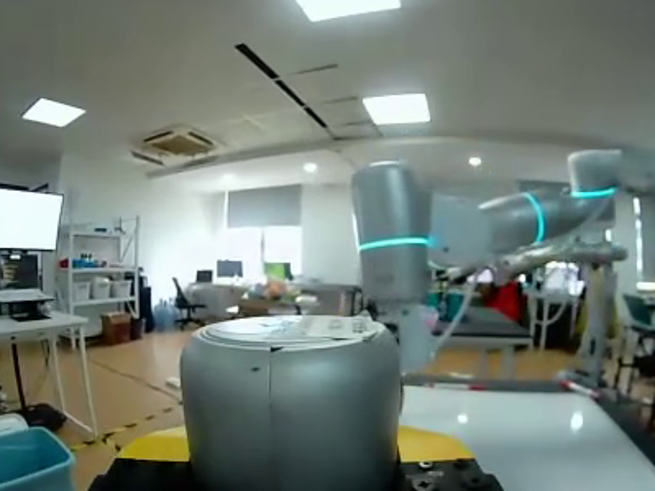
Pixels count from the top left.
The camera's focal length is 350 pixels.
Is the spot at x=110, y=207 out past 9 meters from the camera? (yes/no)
no

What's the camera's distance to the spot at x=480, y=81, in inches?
102.1

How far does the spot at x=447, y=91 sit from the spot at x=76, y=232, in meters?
4.562

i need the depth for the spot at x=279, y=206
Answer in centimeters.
547.9

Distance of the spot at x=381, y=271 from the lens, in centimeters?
44.9

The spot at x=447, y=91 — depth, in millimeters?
2852

